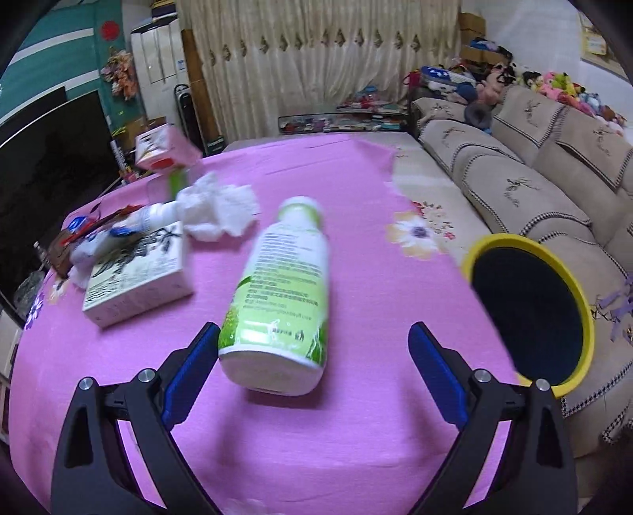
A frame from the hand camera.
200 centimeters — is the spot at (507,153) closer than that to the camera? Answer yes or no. yes
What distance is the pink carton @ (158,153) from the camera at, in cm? 21.8
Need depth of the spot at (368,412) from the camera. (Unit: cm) 11.8
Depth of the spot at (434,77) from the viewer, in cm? 144.0
